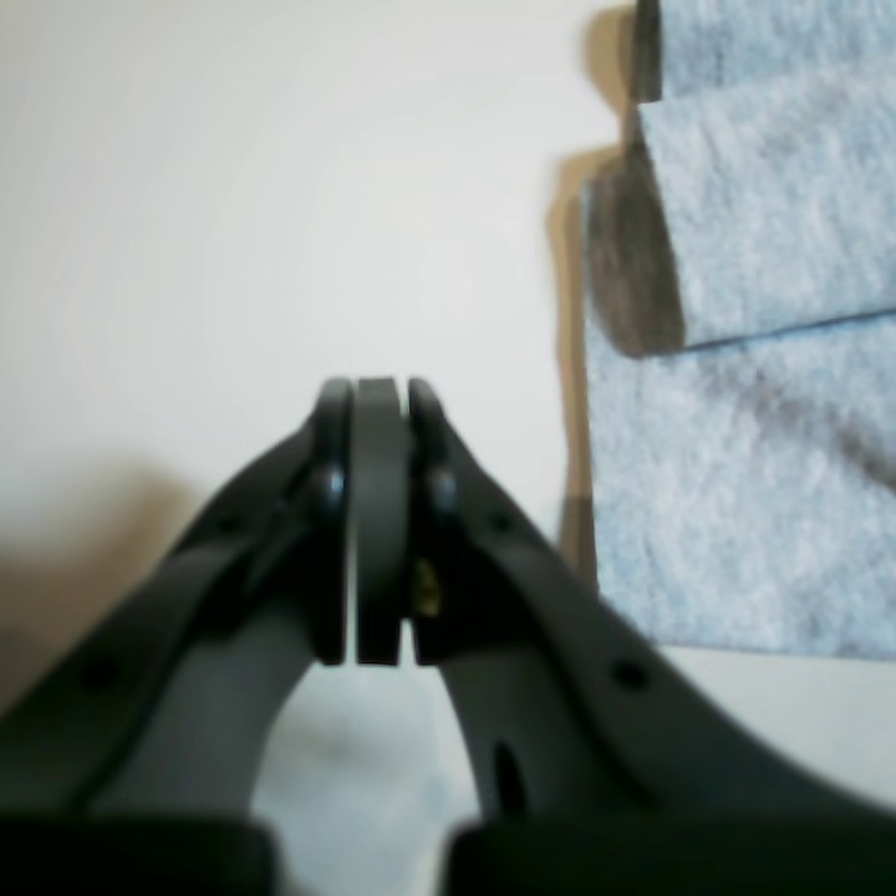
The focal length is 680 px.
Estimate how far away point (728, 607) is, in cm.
19.1
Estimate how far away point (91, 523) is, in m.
0.269
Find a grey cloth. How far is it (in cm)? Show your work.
Pixel: (875, 480)
Edges: (870, 59), (870, 657)
Span in the image = 657 − 59 = 598 px
True span ≈ 15.6 cm
Depth = focal length × true span ÷ span in the image = 680 × 15.6 ÷ 598 = 17.7 cm
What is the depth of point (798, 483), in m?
0.187
